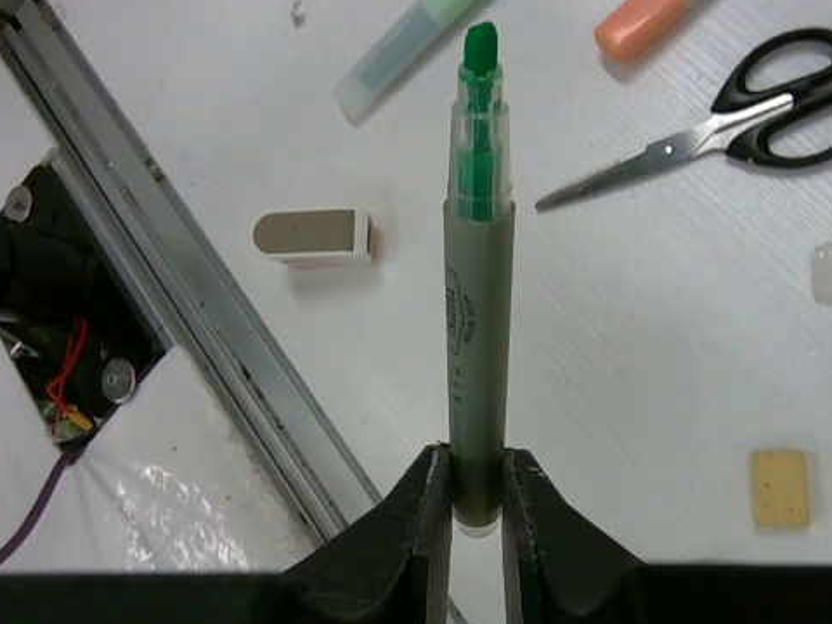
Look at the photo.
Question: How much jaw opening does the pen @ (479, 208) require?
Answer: ~0.4 inches

